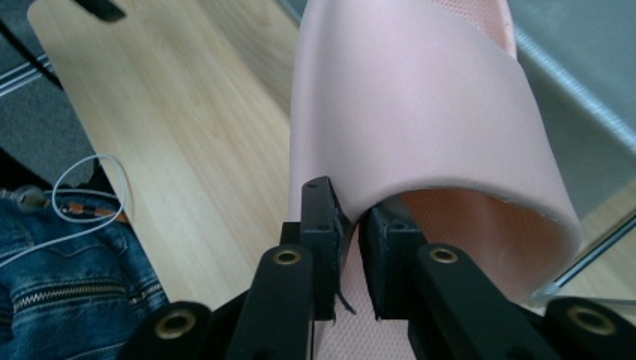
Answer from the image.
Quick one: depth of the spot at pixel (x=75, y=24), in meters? It's roughly 0.427 m from the lens.
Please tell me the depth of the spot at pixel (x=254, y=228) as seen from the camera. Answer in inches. Estimated at 13.3 in.
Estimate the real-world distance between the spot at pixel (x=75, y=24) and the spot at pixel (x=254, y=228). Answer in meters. About 0.371 m, straight-line.
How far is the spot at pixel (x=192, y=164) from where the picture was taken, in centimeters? Roughly 36.1 cm.
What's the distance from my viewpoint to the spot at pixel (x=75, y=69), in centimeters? About 40.5 cm.
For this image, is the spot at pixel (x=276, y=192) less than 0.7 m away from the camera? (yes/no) Yes
